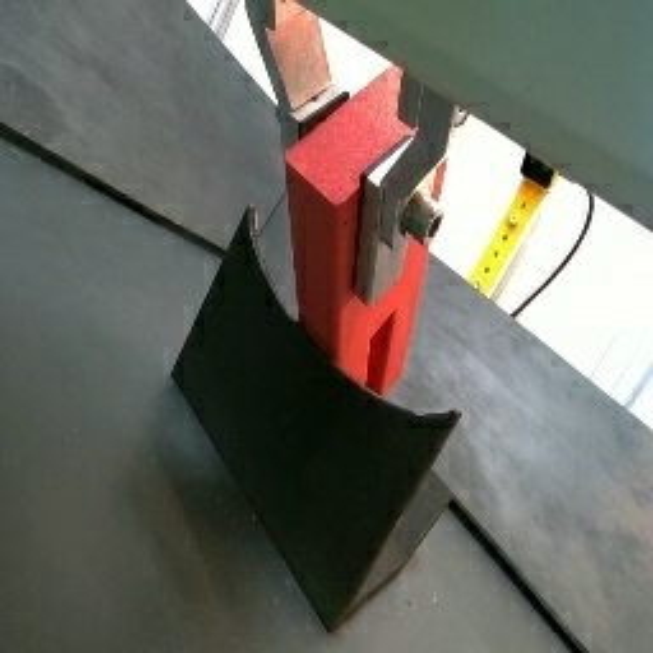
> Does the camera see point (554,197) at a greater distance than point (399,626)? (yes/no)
Yes.
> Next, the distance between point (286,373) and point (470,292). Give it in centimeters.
Approx. 37.5cm.
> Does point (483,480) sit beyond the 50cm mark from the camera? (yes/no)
No.
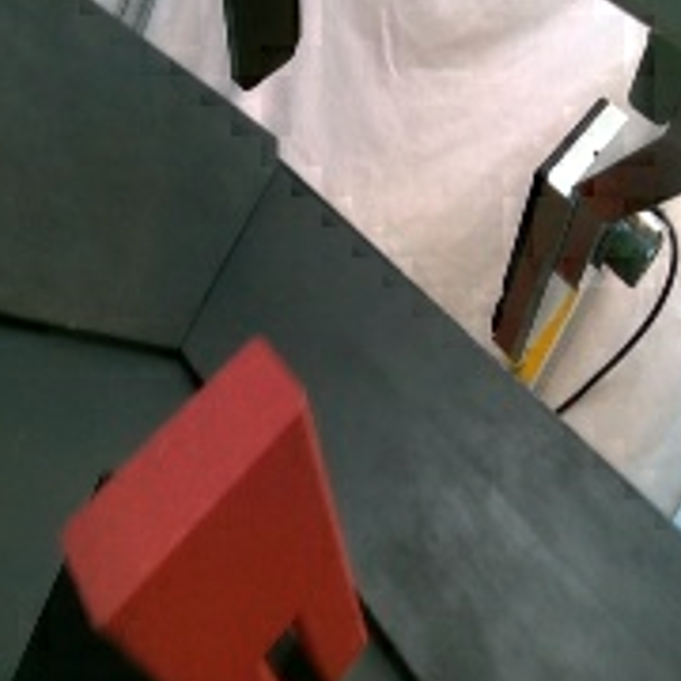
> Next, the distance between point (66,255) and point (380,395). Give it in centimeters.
Approx. 25.4cm.
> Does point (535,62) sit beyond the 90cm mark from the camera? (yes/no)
No.
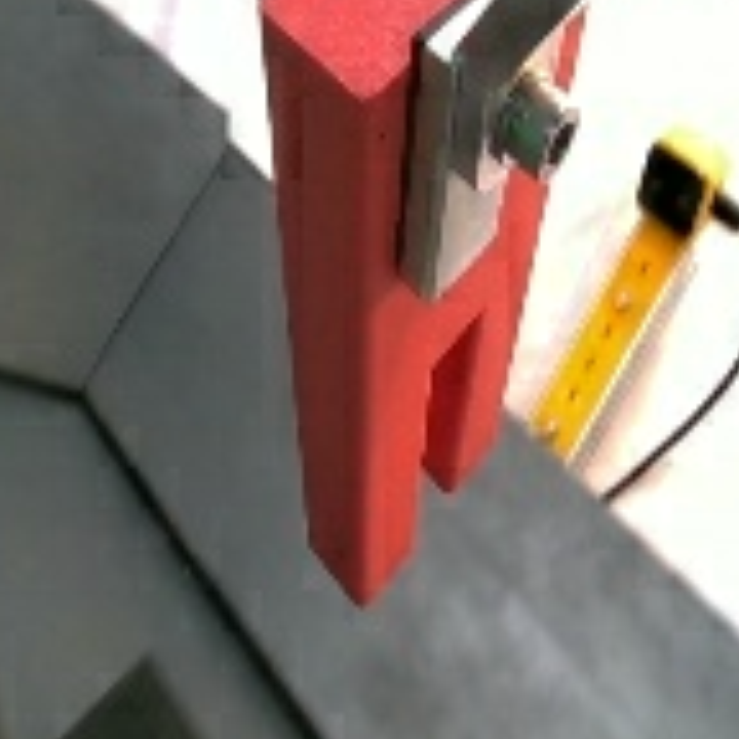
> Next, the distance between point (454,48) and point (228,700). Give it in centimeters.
Approx. 31.4cm.
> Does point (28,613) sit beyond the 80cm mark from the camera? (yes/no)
No.
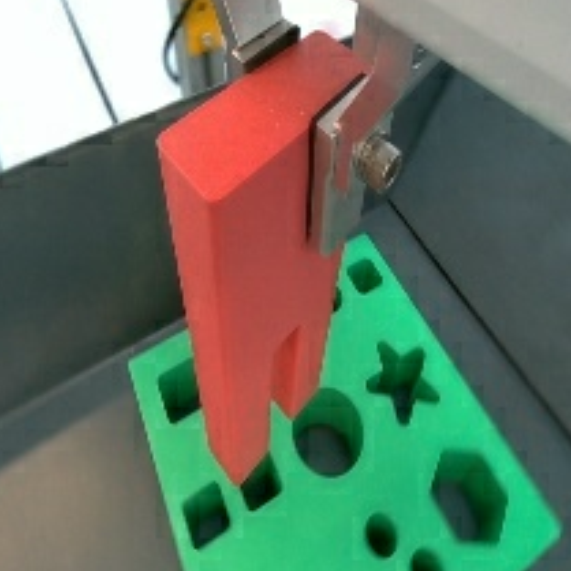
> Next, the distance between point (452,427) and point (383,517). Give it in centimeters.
Approx. 7.5cm.
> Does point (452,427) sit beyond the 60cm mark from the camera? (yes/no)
No.
